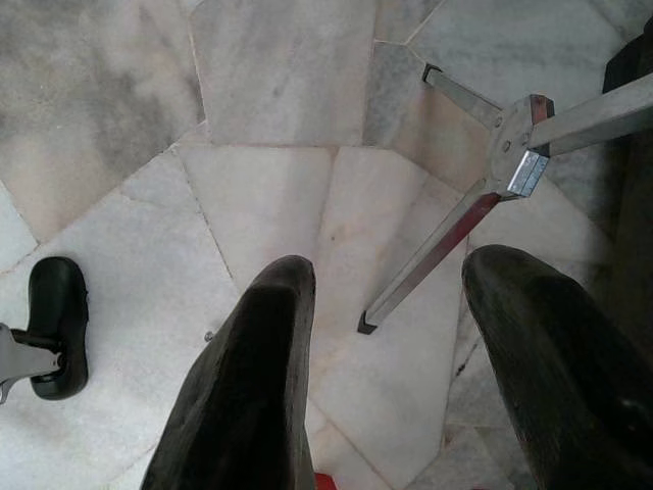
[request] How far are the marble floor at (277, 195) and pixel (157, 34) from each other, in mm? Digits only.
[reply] 292
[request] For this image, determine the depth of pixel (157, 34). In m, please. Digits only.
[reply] 0.600
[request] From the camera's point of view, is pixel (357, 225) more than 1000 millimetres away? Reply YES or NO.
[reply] NO
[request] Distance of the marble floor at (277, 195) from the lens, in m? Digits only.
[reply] 0.625
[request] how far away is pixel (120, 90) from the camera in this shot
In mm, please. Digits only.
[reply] 594
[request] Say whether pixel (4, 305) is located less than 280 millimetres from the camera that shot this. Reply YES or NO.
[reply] NO
